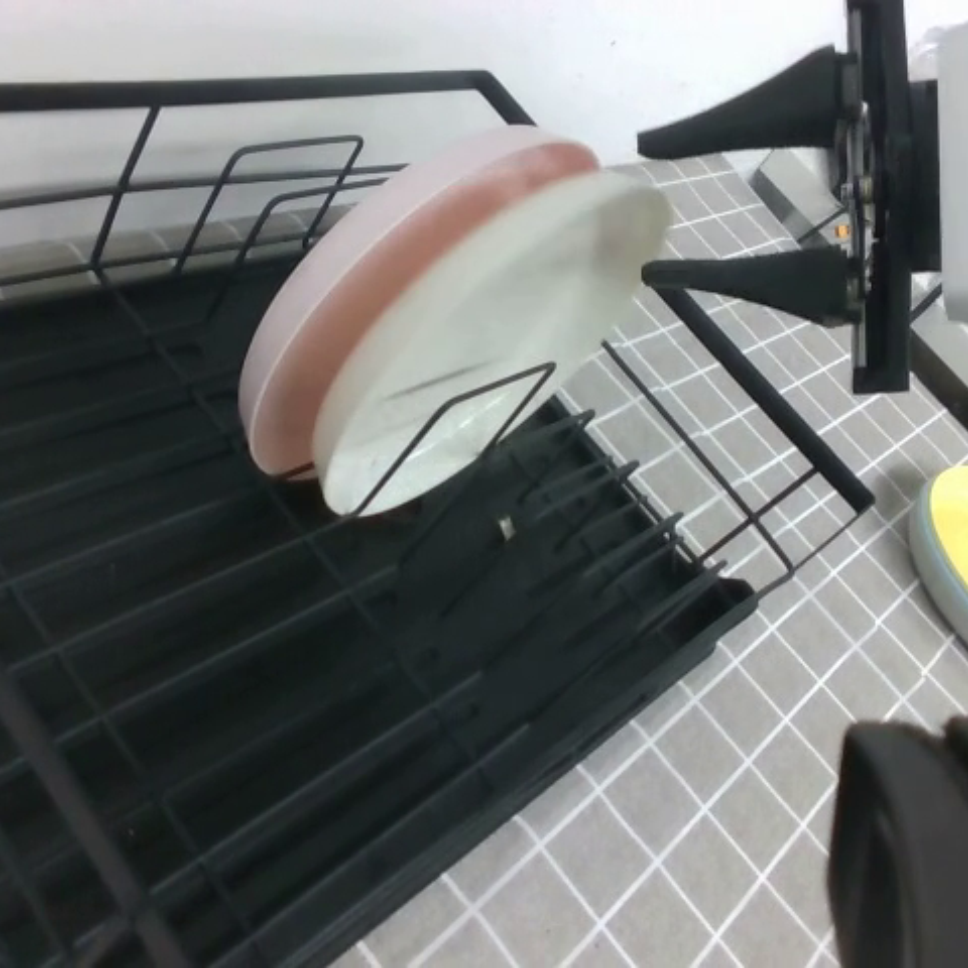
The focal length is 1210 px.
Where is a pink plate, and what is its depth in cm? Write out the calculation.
Position in the image: (380, 247)
Opposite edges: (245, 423), (531, 128)
Span in pixels = √((531 - 245)² + (423 - 128)²) = 411 px
Real span ≈ 15.1 cm
Depth = focal length × real span / span in pixels = 1210 × 15.1 / 411 = 44.5 cm
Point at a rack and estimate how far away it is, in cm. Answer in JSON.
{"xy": [156, 710], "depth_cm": 44.5}
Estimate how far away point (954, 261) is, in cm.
36.2
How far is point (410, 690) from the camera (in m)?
0.50
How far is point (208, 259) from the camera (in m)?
0.62
